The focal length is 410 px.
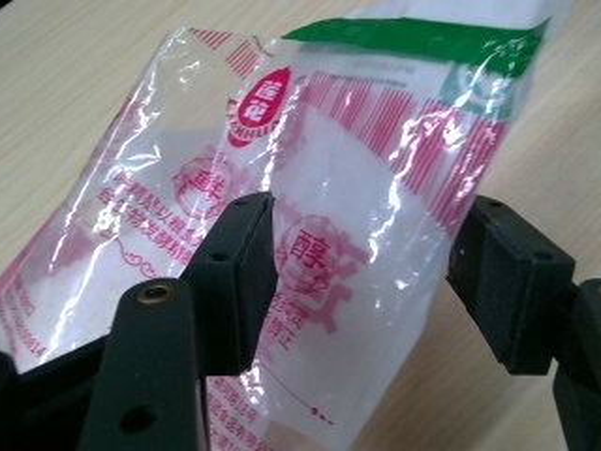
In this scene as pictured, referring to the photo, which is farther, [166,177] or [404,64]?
[166,177]

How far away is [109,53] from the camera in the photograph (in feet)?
0.88

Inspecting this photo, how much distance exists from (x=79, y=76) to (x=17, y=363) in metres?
0.21

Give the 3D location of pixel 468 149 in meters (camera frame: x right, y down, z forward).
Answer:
(0.037, -0.017, 0.086)

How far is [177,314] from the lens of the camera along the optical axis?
6.4 cm

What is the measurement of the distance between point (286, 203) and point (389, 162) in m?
0.03

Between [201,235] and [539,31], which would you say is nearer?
[539,31]

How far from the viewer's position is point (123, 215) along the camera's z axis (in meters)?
0.12

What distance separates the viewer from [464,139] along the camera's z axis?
0.285ft

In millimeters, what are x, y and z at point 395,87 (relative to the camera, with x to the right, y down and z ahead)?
(24, -34, 100)

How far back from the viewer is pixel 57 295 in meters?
0.12

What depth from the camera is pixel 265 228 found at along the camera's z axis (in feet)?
0.29

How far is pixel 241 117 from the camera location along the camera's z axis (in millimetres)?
132

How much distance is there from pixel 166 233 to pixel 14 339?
48 millimetres

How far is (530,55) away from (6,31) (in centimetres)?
39.6

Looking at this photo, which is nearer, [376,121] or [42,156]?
[376,121]

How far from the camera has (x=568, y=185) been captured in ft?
0.41

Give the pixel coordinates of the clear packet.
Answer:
(316, 217)
